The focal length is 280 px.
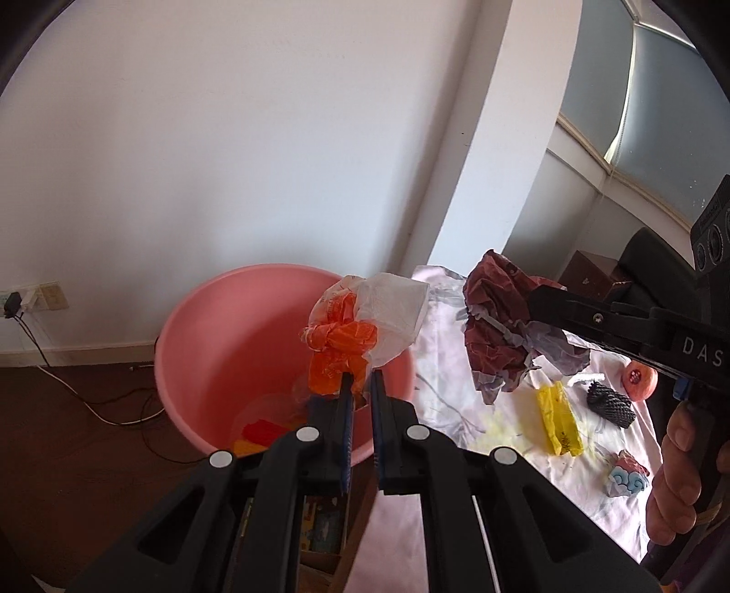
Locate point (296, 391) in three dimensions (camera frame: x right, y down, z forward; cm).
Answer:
(-9.2, 11.4, 37.1)

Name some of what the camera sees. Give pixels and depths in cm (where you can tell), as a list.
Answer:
- pink bucket (205, 365): 25.9 cm
- yellow wrapper (558, 423): 24.1 cm
- pink cloth (524, 455)

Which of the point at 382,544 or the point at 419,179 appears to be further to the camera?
the point at 419,179

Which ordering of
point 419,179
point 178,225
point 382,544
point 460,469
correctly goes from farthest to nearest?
point 419,179 → point 178,225 → point 382,544 → point 460,469

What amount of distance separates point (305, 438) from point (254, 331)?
26.5 cm

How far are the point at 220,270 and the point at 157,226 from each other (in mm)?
193

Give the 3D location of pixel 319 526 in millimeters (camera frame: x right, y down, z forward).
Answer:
(-58, 289, 289)

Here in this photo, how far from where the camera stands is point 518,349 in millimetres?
135

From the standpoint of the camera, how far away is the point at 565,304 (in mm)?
112

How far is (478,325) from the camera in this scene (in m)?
0.144

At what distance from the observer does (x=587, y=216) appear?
3.937 feet

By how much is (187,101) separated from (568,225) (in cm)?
169.0

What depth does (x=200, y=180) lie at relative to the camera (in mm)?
453

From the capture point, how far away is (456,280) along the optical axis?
16.15 inches

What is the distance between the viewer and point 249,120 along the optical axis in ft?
1.356

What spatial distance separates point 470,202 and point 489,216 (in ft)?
0.300

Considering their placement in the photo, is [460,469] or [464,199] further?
[464,199]

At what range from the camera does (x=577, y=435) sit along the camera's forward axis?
21.7 centimetres
